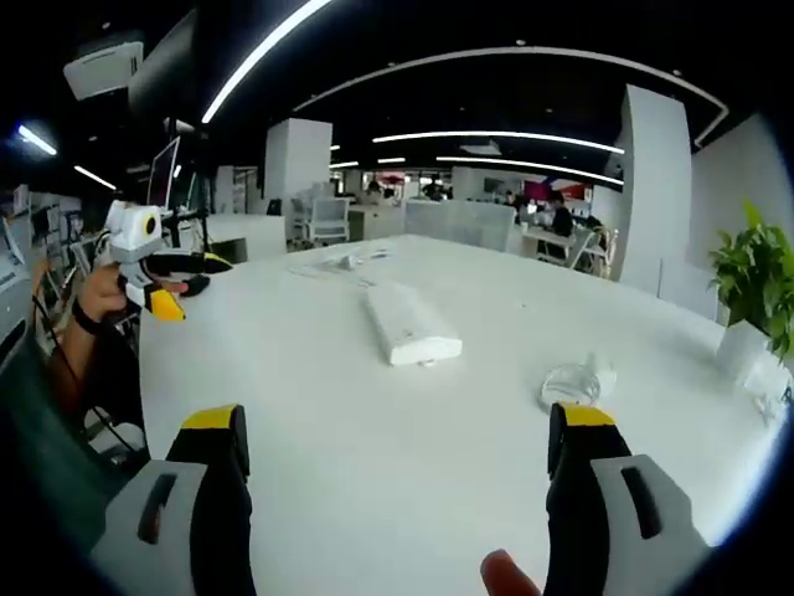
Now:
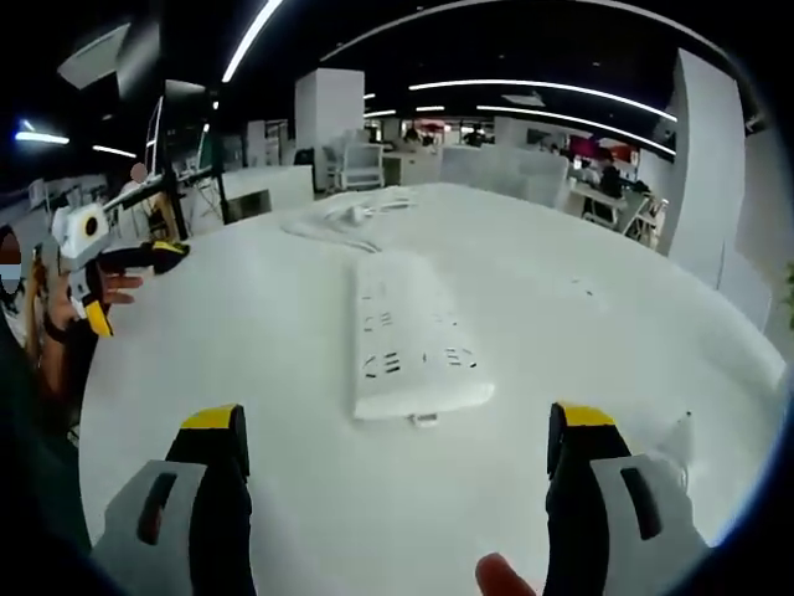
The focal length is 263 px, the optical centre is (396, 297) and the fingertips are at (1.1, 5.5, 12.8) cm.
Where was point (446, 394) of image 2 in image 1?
[437, 347]
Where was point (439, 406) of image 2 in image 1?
[434, 356]
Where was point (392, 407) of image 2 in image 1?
[410, 356]
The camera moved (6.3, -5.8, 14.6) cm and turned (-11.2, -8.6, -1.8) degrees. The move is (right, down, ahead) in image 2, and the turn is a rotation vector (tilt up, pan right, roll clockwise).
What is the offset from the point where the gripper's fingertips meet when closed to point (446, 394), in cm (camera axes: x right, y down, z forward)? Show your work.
Match in image 1: (437, 347)
Lens distortion: small
Without the rotation = (437, 347) rotated by (11.2, 8.6, 1.8) degrees = (477, 298)
Disparity in y = 298 - 394 = -96 px
Pixels from centre = 298 - 297 = 1 px
Depth = (focal length · move down - pixels from centre · move ahead) / disparity = (263 · (-5.8) - 1 · 14.6) / (-96) = (-1525.4 - 14.6) / (-96) = -1540 / (-96) = 16.0 cm
Right of the camera ≈ 3.2 cm
Down from the camera ≈ 6.3 cm
From the fingertips = (right, down, depth) - fingertips = (3.2, 6.3, 16.0) - (1.1, 5.5, 12.8) = (2.1, 0.8, 3.2) cm
Between the fingers? no
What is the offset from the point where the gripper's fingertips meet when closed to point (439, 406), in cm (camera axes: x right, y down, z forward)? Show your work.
Match in image 1: (434, 356)
Lens distortion: small
Without the rotation = (434, 356) rotated by (11.2, 8.6, 1.8) degrees = (473, 306)
Disparity in y = 306 - 406 = -100 px
Pixels from centre = 306 - 297 = 9 px
Depth = (focal length · move down - pixels from centre · move ahead) / disparity = (263 · (-5.8) - 9 · 14.6) / (-100) = (-1525.4 - 131.4) / (-100) = -1656.8 / (-100) = 16.6 cm
Right of the camera ≈ 3.0 cm
Down from the camera ≈ 7.4 cm
From the fingertips = (right, down, depth) - fingertips = (3.0, 7.4, 16.6) - (1.1, 5.5, 12.8) = (1.9, 1.9, 3.8) cm
Between the fingers? no
